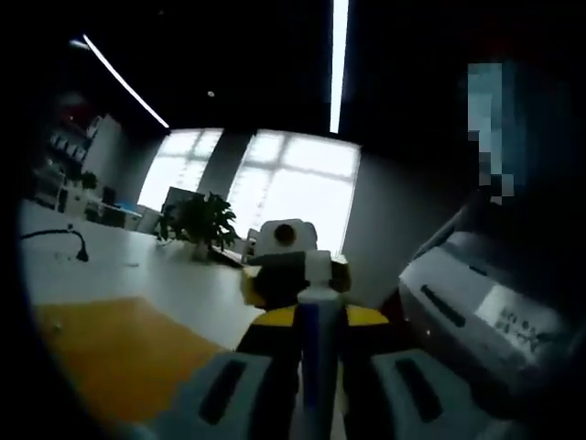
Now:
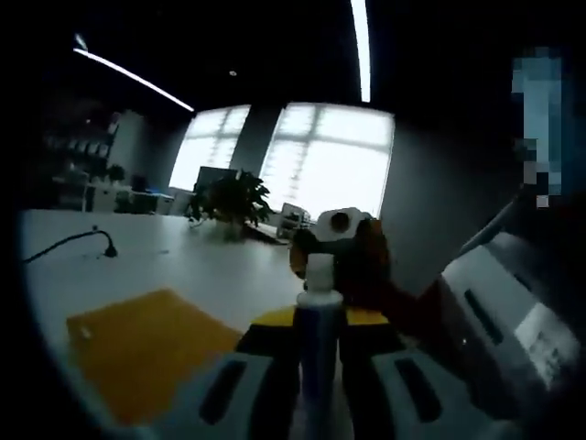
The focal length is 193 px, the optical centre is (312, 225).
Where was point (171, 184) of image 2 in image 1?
[140, 202]
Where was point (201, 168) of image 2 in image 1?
[171, 188]
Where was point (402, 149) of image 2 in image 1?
[366, 180]
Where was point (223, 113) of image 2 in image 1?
[196, 134]
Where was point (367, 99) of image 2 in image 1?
[335, 130]
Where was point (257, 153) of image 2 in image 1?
[225, 179]
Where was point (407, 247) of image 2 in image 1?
[371, 273]
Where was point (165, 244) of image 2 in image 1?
[134, 257]
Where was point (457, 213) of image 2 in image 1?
[420, 239]
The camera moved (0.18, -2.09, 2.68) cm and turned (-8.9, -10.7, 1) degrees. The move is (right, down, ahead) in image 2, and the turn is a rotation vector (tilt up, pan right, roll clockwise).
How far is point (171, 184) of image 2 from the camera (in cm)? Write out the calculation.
Same point in image 1: (140, 202)
Lens distortion: too large to triangulate
Depth: about 355.4 cm
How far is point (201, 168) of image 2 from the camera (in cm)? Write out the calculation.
Same point in image 1: (171, 188)
Lens distortion: too large to triangulate
Depth: about 295.2 cm
